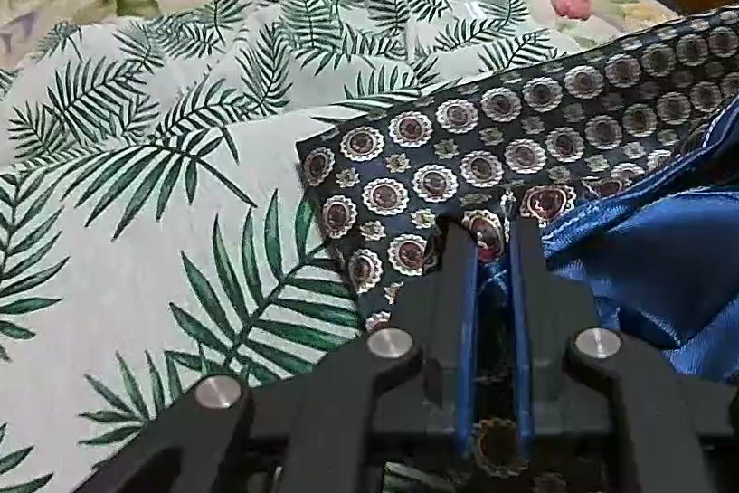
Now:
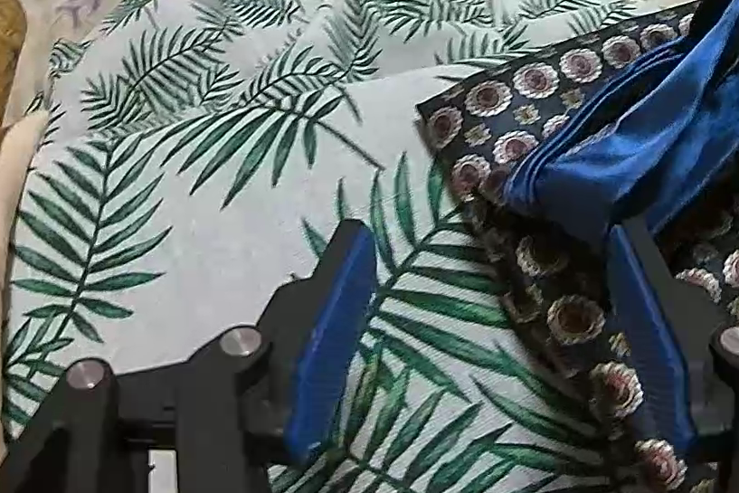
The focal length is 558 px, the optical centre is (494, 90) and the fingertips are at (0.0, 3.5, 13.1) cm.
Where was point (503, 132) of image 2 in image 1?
[372, 178]
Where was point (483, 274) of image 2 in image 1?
[344, 308]
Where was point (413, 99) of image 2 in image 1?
[294, 138]
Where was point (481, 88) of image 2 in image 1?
[356, 133]
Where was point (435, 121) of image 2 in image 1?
[311, 160]
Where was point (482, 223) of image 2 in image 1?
[347, 260]
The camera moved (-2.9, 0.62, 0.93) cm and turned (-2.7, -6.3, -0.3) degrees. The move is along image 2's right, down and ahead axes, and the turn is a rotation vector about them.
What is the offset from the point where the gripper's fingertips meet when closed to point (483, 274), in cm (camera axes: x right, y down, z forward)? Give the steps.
Match in image 1: (344, 308)
Lens distortion: too large to triangulate
Estimated depth ≈ 17.5 cm
Right of the camera ≈ -0.4 cm
Down from the camera ≈ 6.0 cm
Offset = (right, down, depth) - fingertips = (-0.4, 6.0, 17.5) - (0.0, 3.5, 13.1) = (-0.4, 2.5, 4.4) cm
Between the fingers? no
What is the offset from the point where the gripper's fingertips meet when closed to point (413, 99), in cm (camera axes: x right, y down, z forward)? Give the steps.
Match in image 1: (294, 138)
Lens distortion: too large to triangulate
Estimated depth ≈ 22.0 cm
Right of the camera = (x - centre x) * depth / focal length = (413 - 494) * 22.0 / 558 = -3.2 cm
Down from the camera = (y - centre y) * depth / focal length = (99 - 90) * 22.0 / 558 = 0.4 cm
Offset = (right, down, depth) - fingertips = (-3.2, 0.4, 22.0) - (0.0, 3.5, 13.1) = (-3.2, -3.1, 8.9) cm
Between the fingers? no
